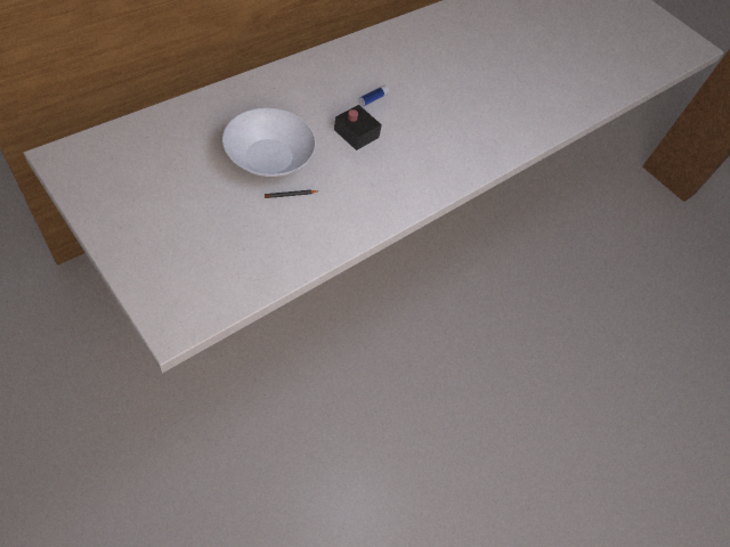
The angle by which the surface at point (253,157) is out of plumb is 89°.
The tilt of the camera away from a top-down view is 34°.
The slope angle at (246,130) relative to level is 43°.
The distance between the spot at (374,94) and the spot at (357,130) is 0.14 m.
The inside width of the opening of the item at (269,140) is 0.17 m.
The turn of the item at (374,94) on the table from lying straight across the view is 42°.
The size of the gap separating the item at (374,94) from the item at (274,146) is 0.16 m.
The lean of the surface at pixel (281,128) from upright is 48°.
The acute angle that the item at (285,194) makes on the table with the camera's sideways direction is 14°.
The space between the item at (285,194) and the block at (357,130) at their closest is 0.14 m.
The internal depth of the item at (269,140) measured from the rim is 0.04 m.
